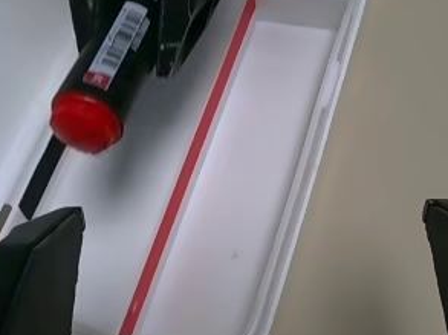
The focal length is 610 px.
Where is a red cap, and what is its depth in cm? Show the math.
Position in the image: (86, 123)
Opposite edges: (52, 111), (122, 135)
Span in the image = √((122 - 52)² + (135 - 111)²) = 74 px
Actual span ≈ 1.7 cm
Distance from the camera = focal length × actual span / span in the image = 610 × 1.7 / 74 = 14.0 cm
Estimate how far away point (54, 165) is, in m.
0.202
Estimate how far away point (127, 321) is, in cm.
18.0
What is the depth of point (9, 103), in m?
0.198
